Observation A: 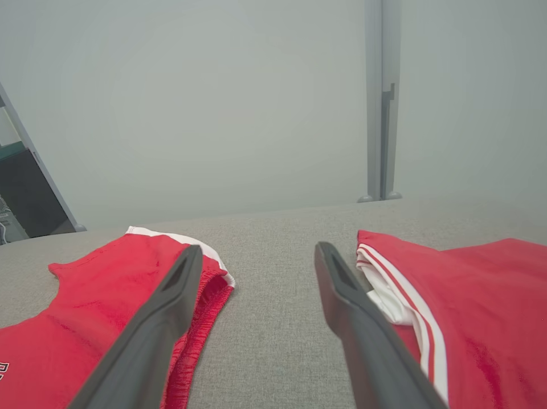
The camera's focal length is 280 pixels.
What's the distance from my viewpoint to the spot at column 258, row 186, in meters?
0.775 meters
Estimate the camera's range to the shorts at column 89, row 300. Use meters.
0.317 meters
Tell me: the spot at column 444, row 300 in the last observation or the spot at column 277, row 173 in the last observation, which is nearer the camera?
The spot at column 444, row 300 in the last observation
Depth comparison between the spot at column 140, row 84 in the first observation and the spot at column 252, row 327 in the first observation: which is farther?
The spot at column 140, row 84 in the first observation
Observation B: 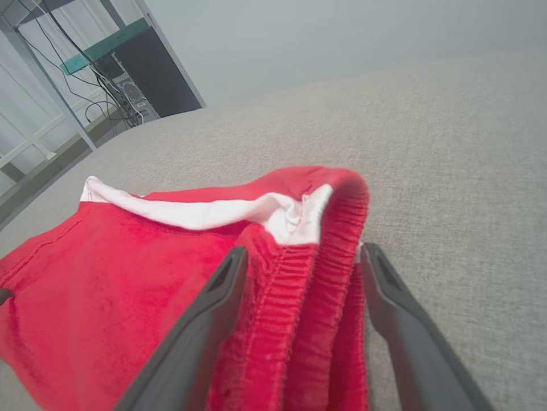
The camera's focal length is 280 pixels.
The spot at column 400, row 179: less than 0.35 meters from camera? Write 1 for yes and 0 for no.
1
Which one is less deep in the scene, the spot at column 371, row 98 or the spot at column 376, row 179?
The spot at column 376, row 179
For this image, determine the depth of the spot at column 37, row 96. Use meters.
1.501 meters
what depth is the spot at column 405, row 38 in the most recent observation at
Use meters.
0.500 meters
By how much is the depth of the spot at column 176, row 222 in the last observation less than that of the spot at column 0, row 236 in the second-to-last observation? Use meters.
0.865 meters
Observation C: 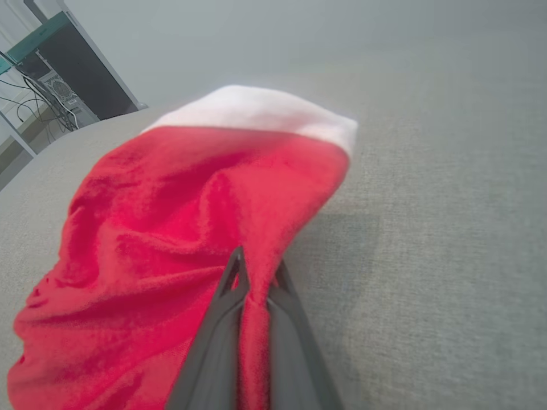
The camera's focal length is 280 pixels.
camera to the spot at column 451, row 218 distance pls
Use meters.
0.148 meters
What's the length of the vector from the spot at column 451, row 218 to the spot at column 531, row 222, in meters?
0.032 meters
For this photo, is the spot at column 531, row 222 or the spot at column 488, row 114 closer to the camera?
The spot at column 531, row 222
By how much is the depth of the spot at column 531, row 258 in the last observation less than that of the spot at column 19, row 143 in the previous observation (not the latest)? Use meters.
1.364 meters
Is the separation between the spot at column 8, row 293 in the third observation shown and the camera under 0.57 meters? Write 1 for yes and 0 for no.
1
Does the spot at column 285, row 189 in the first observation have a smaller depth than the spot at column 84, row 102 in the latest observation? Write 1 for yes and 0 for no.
1
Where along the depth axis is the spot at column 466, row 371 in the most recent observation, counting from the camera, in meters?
0.109 meters
